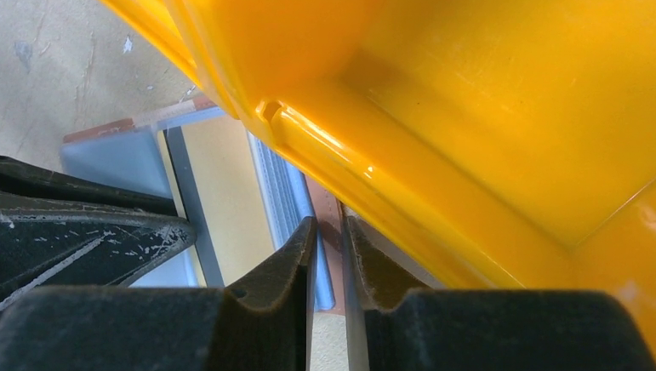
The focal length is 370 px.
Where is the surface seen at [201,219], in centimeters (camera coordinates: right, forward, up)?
(-5.9, 17.2, -1.6)

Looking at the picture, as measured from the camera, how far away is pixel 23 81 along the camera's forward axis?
0.22m

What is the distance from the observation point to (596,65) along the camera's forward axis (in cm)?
10.4

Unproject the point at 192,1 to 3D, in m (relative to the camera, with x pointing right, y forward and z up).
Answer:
(-0.024, 0.064, 0.032)

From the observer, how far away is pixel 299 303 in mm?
78

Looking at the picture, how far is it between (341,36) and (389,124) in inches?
1.27

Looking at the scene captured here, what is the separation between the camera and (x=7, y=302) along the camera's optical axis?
133 millimetres

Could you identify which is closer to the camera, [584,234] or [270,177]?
[584,234]

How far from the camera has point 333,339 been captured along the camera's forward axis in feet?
0.56

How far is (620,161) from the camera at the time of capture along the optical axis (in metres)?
0.11

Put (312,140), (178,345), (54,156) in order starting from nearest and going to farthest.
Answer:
(178,345)
(312,140)
(54,156)

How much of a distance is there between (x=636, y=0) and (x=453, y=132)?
58 mm

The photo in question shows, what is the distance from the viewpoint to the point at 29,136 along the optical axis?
229 millimetres

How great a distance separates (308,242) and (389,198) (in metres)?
0.03

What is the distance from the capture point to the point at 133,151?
0.585 feet

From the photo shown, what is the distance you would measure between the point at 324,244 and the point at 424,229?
0.219 feet

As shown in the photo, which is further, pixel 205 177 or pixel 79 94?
pixel 79 94

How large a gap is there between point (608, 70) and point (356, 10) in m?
0.07

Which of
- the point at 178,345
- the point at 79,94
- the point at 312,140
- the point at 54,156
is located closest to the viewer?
the point at 178,345

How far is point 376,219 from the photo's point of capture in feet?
0.35

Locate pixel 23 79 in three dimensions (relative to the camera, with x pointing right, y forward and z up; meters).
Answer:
(-0.179, 0.217, 0.062)

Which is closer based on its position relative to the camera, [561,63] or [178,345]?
[178,345]

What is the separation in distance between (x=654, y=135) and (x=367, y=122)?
3.17 inches
